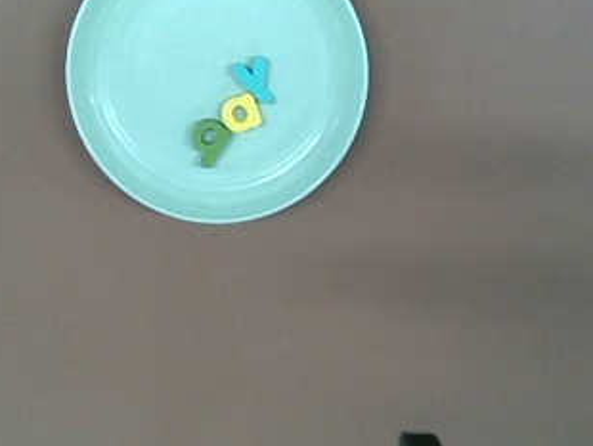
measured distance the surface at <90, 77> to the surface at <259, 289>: 0.199 meters.
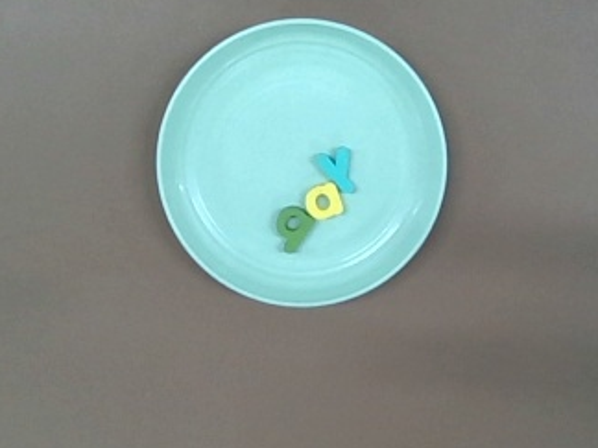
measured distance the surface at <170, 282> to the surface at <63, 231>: 0.088 meters.
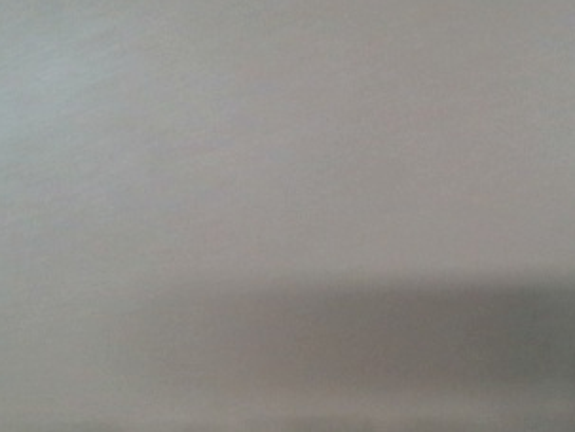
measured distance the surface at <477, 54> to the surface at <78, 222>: 0.124 meters.
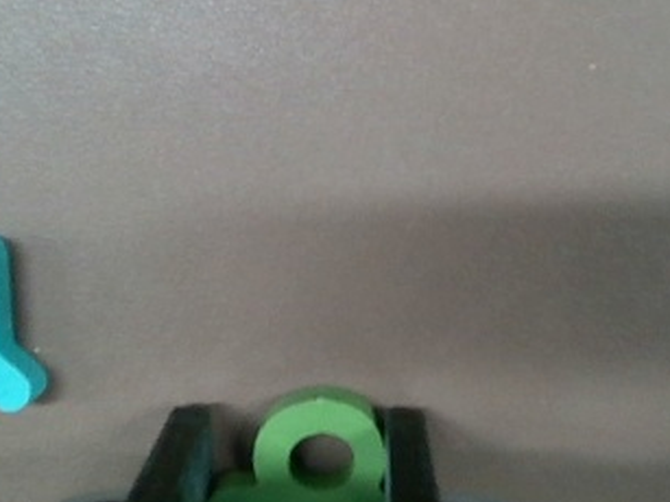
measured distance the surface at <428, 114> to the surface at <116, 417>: 0.083 meters.
